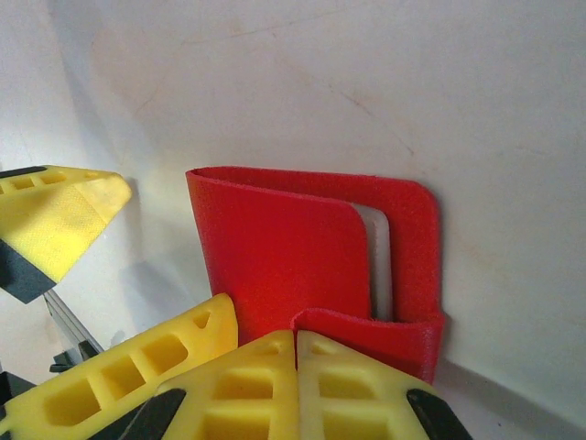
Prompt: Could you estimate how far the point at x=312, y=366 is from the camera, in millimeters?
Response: 72 millimeters

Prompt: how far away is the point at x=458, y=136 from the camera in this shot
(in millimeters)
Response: 68 millimeters

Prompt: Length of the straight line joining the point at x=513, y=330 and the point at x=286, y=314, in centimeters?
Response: 5.6 centimeters

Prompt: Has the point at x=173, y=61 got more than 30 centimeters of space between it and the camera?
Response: no

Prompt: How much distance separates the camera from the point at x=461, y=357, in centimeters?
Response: 8.2 centimeters

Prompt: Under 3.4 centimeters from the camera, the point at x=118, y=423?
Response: no

